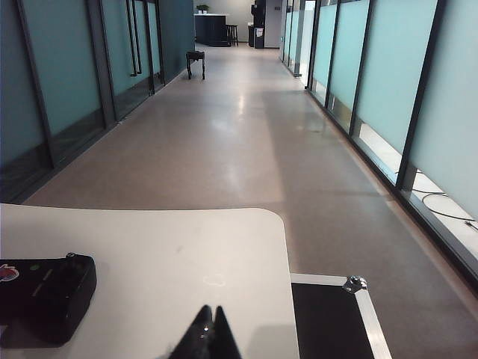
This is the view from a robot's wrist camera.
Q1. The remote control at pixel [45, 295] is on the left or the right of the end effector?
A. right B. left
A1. B

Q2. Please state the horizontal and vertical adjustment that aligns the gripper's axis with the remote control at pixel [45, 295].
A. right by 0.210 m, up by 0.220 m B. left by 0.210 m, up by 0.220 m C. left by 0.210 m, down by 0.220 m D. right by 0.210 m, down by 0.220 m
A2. C

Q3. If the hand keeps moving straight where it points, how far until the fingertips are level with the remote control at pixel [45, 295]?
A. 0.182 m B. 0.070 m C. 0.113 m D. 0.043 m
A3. A

